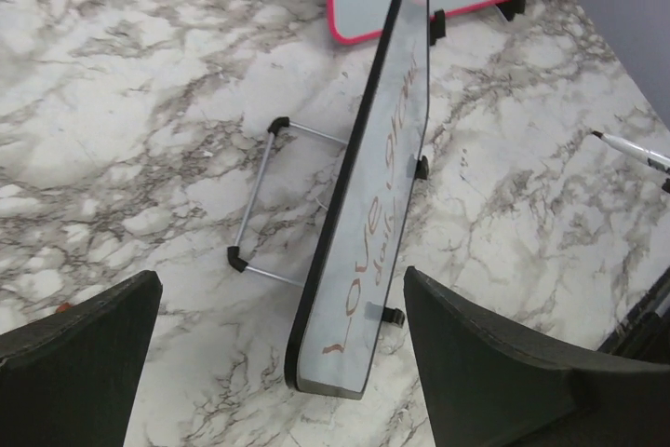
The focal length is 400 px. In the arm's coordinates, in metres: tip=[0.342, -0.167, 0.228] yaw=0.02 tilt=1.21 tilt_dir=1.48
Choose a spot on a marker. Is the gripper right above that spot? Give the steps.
Marker: pixel (656, 160)
Going straight down, the gripper lands at: (219, 327)
Error right in the picture ≈ 0.269 m
Error up in the picture ≈ 0.099 m
Picture right, in the arm's axes = (cos(yaw), sin(yaw)) = (cos(0.02), sin(0.02)) = (1.000, 0.020)
Picture up, in the arm's axes = (-sin(yaw), cos(yaw)) = (-0.020, 1.000)
Move = error right × picture right + error up × picture up = 0.269 × (1.000, 0.020) + 0.099 × (-0.020, 1.000) = (0.267, 0.104) m
New position = tip + move = (0.342, -0.167) + (0.267, 0.104) = (0.609, -0.063) m
Length of the move = √(0.267² + 0.104²) = 0.287 m
Lined up (within 0.02 m)? 0.287 ≥ 0.02, so no
